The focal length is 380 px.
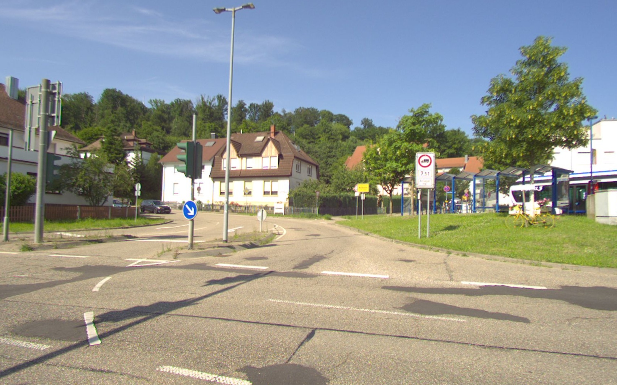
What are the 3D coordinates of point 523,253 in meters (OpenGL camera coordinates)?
(6.47, -1.79, -11.97)

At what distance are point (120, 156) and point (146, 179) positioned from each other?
7389 millimetres

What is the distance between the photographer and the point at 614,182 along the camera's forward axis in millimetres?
23330

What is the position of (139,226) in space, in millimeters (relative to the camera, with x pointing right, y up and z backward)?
(-12027, -2374, -26490)

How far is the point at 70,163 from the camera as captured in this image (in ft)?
99.4

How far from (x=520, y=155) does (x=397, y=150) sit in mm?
9507

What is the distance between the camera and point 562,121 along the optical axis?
56.7 feet

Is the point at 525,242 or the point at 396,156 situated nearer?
the point at 525,242

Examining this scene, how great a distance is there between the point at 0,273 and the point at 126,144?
73685mm

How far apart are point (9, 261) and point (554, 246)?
16.6 meters

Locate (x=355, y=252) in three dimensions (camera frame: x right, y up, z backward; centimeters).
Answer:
(163, -208, -1361)

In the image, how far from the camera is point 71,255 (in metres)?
12.0

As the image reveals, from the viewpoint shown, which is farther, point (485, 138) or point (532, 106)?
point (485, 138)

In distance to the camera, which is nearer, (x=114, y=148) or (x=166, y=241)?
(x=166, y=241)

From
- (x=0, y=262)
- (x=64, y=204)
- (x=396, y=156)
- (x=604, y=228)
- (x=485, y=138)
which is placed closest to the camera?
(x=0, y=262)

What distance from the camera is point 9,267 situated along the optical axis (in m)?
9.46

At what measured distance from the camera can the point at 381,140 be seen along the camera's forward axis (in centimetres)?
2968

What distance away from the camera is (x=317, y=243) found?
57.1 ft

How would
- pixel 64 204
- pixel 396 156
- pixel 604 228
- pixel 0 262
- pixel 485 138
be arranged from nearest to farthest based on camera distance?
pixel 0 262
pixel 604 228
pixel 485 138
pixel 396 156
pixel 64 204

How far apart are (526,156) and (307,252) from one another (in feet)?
41.7

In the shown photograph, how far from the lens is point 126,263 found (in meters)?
10.2

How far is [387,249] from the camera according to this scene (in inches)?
594

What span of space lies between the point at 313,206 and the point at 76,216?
24067mm
